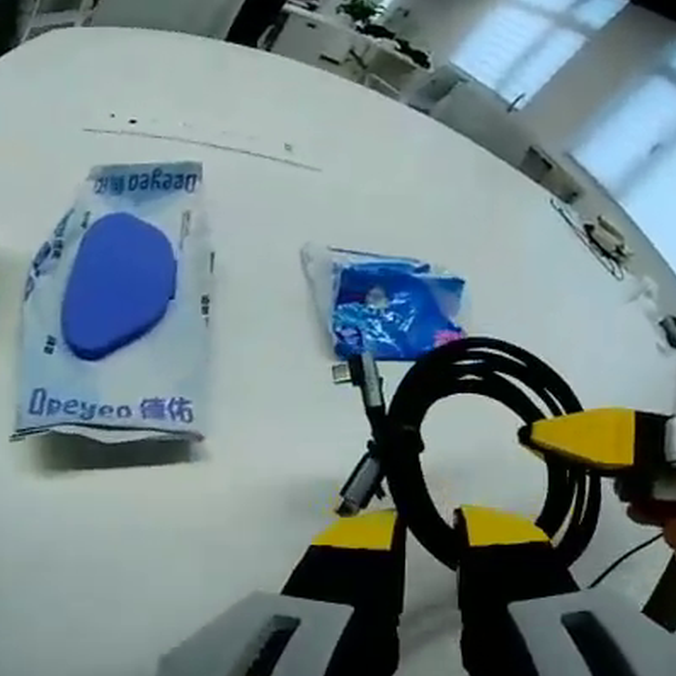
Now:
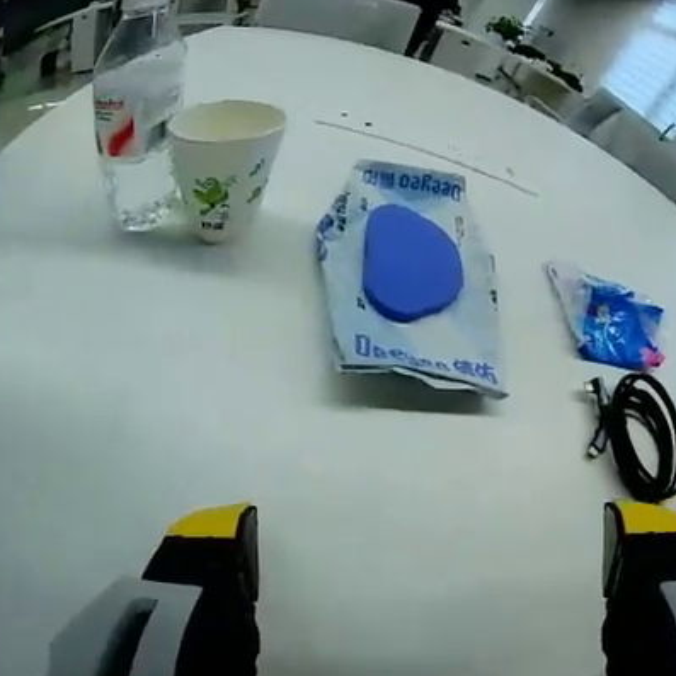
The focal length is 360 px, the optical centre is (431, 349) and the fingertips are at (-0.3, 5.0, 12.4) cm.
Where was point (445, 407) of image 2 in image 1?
[148, 458]
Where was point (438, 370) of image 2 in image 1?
[116, 419]
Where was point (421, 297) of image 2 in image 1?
[115, 324]
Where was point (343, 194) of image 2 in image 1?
[68, 214]
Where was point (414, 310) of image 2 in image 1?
[104, 343]
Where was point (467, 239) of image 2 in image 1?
[191, 237]
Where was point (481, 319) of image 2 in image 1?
[186, 337]
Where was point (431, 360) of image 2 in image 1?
[113, 405]
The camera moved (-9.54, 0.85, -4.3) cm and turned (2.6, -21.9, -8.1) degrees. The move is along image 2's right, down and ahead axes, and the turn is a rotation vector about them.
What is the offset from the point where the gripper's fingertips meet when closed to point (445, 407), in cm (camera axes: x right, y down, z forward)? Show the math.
Match in image 1: (148, 458)
Lens distortion: too large to triangulate
Estimated depth ≈ 20.6 cm
Right of the camera = (x - centre x) · depth / focal length = (445 - 431) · 20.6 / 360 = 0.8 cm
Down from the camera = (y - centre y) · depth / focal length = (407 - 349) · 20.6 / 360 = 3.3 cm
Offset = (right, down, depth) - fingertips = (0.8, 3.3, 20.6) - (-0.3, 5.0, 12.4) = (1.1, -1.7, 8.2) cm
Between the fingers? no
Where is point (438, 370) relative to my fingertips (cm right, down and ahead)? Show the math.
Match in image 1: (116, 419)
Lens distortion: too large to triangulate
Estimated depth ≈ 19.6 cm
Right of the camera = (x - centre x) · depth / focal length = (438 - 431) · 19.6 / 360 = 0.4 cm
Down from the camera = (y - centre y) · depth / focal length = (370 - 349) · 19.6 / 360 = 1.1 cm
Offset = (right, down, depth) - fingertips = (0.4, 1.1, 19.6) - (-0.3, 5.0, 12.4) = (0.7, -3.9, 7.2) cm
Between the fingers? no
